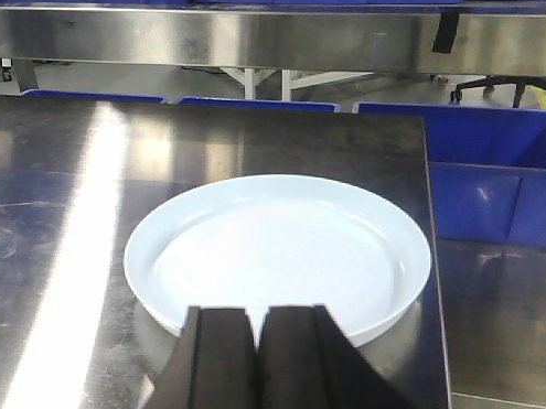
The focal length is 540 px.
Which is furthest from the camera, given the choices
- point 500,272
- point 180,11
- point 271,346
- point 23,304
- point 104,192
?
point 500,272

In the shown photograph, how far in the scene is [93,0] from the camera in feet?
2.179

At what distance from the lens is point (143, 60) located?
24.32 inches

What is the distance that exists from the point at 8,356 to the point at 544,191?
921 millimetres

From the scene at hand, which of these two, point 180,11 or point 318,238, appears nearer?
point 318,238

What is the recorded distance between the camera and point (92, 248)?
373 mm

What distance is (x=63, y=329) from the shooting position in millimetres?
304

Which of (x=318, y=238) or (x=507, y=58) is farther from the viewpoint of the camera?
(x=507, y=58)

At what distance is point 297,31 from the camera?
0.566 meters

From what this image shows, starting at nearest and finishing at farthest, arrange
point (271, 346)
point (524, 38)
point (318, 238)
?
point (271, 346) < point (318, 238) < point (524, 38)

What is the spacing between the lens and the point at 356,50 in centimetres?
56.3

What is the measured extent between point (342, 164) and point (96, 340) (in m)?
0.269

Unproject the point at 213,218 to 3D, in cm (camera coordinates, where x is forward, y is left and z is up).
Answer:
(39.9, 4.4, -1.1)

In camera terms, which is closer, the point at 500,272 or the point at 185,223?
the point at 185,223

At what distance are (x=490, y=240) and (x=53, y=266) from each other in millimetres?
891

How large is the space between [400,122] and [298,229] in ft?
0.773

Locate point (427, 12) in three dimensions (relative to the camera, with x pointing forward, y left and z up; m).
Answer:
(0.539, -0.151, 0.188)

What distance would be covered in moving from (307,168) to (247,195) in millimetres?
86

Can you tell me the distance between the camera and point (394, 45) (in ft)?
1.817

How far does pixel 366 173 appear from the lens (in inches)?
18.37

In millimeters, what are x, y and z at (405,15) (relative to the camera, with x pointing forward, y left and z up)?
(538, -129, 185)

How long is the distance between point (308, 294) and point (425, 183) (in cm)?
17.6

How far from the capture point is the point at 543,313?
2.880 feet
